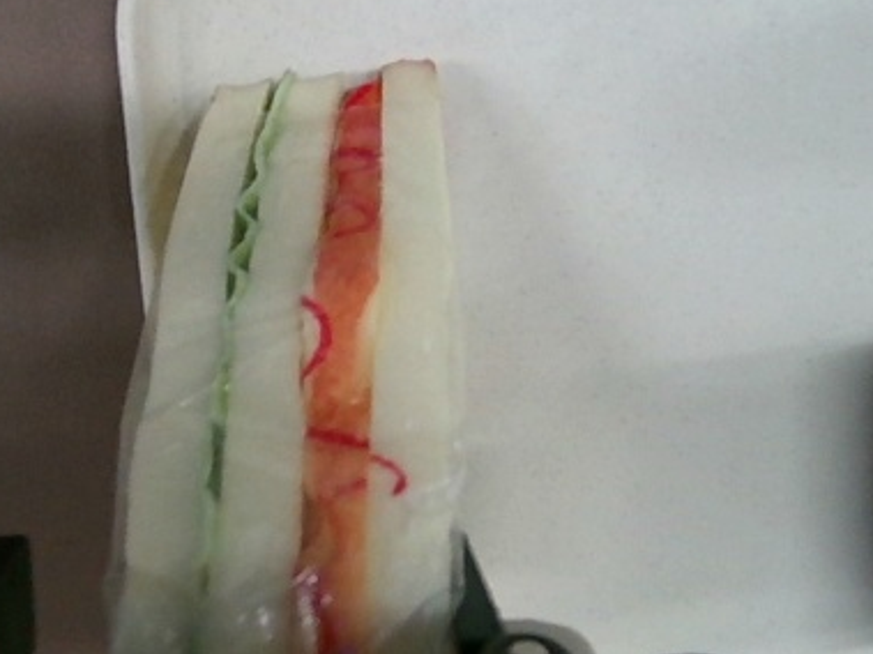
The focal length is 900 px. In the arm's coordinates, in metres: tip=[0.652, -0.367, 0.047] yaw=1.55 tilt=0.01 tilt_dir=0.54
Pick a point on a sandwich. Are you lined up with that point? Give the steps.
Sandwich: at (293, 466)
Where the gripper would land: (278, 555)
Error right in the image ≈ 0.005 m
Error up in the image ≈ 0.030 m
Image right, in the arm's axes = (cos(yaw), sin(yaw)) = (cos(1.55), sin(1.55)) = (0.021, 1.000)
Image up, in the arm's axes = (-sin(yaw), cos(yaw)) = (-1.000, 0.021)
Move = error right × image right + error up × image up = 0.005 × (0.021, 1.000) + 0.030 × (-1.000, 0.021) = (-0.030, 0.006) m
New position = tip + move = (0.652, -0.367) + (-0.030, 0.006) = (0.622, -0.361) m
Length of the move = √((-0.030)² + 0.006²) = 0.031 m
Lined up (within 0.02 m)? 0.031 ≥ 0.02, so no
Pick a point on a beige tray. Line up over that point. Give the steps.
Beige tray: at (708, 51)
Where the gripper would land: (278, 555)
Error right in the image ≈ 0.092 m
Error up in the image ≈ 0.092 m
Image right, in the arm's axes = (cos(yaw), sin(yaw)) = (cos(1.55), sin(1.55)) = (0.021, 1.000)
Image up, in the arm's axes = (-sin(yaw), cos(yaw)) = (-1.000, 0.021)
Move = error right × image right + error up × image up = 0.092 × (0.021, 1.000) + 0.092 × (-1.000, 0.021) = (-0.090, 0.094) m
New position = tip + move = (0.652, -0.367) + (-0.090, 0.094) = (0.562, -0.273) m
Length of the move = √((-0.090)² + 0.094²) = 0.130 m
Lined up before moving (within 0.02 m)? 0.130 ≥ 0.02, so no
